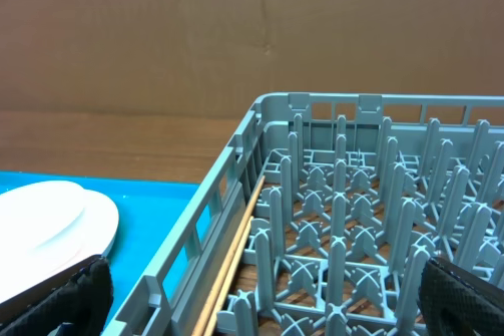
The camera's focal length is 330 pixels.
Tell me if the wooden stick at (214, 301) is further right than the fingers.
No
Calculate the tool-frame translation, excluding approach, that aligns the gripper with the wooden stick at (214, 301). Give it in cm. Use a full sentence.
To center the wooden stick at (214, 301) on the tool axis, the gripper moves 4.0 cm to the left and 14.1 cm down.
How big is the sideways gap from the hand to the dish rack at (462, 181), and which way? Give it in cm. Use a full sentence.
I need to move sideways to line up with the dish rack at (462, 181), and the move is 17.3 cm to the right.
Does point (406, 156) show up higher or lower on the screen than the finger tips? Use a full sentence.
Point (406, 156) is higher in the shot.
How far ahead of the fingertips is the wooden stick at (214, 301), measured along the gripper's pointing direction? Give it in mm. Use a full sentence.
Along the gripper's pointing direction, the wooden stick at (214, 301) lies ahead of the fingertips by 113 mm.
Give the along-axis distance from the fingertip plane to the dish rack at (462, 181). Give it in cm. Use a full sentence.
Counting only the direction the gripper points, the dish rack at (462, 181) is ahead of the jaw tips by 17.8 cm.
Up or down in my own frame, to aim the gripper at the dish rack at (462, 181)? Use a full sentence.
For pointing at the dish rack at (462, 181), the required vertical shift in gripper coordinates is down.
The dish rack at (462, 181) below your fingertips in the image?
No.
